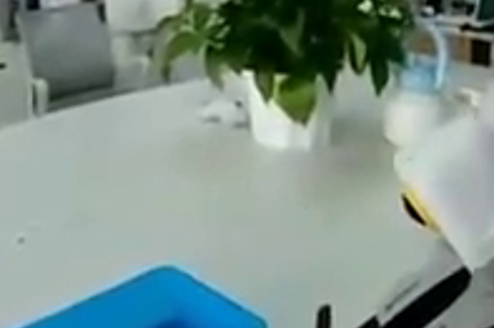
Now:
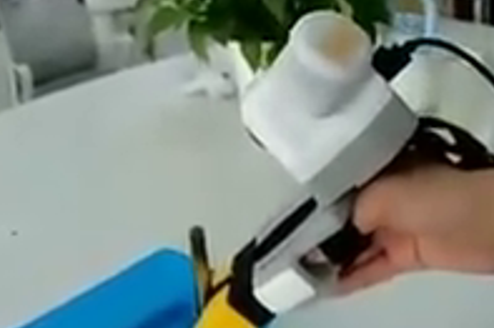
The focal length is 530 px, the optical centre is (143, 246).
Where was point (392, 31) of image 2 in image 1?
[406, 72]
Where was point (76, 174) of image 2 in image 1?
[86, 188]
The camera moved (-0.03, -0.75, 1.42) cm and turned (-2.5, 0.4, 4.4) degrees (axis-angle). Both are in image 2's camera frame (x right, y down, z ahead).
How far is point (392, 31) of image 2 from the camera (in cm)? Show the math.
Match in image 1: (406, 72)
Lens distortion: too large to triangulate
Depth by eye ~ 69.7 cm
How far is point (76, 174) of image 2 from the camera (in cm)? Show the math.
Match in image 1: (86, 188)
Lens distortion: small
Without the rotation = (86, 188) rotated by (2.5, -0.4, -4.4) degrees = (77, 169)
Shift in y = 169 - 174 = -5 px, too small to triangulate
Depth by eye ~ 72.4 cm
